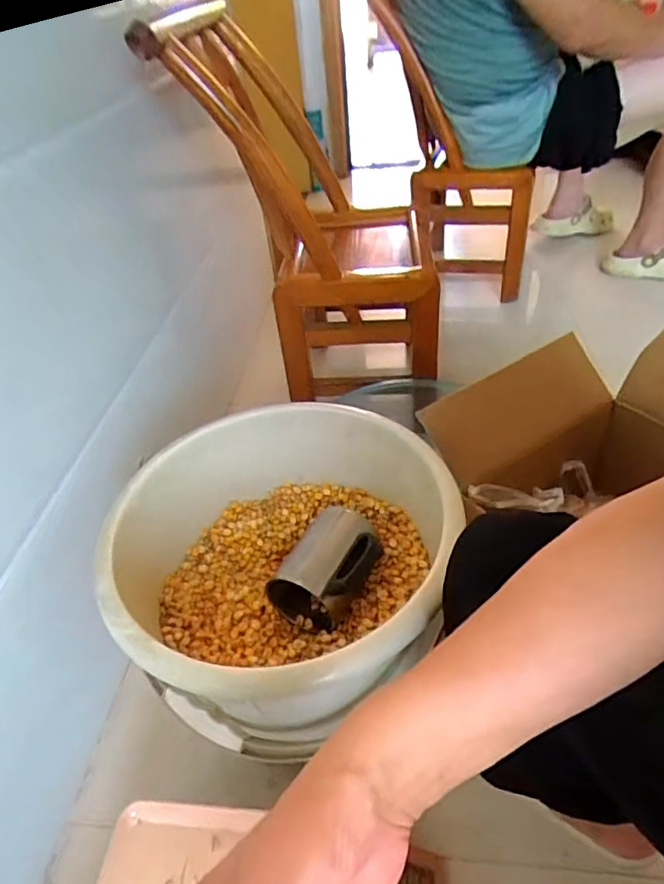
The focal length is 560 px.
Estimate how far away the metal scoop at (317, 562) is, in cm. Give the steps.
Endpoints: (365, 517), (288, 620)
Real size ~ 13.7 cm
Apparent size = sqrt((365 - 288)**2 + (620 - 517)**2) = 129 px
Distance from the camera = focal length * real size / apparent size = 560 * 13.7 / 129 = 59.5 cm
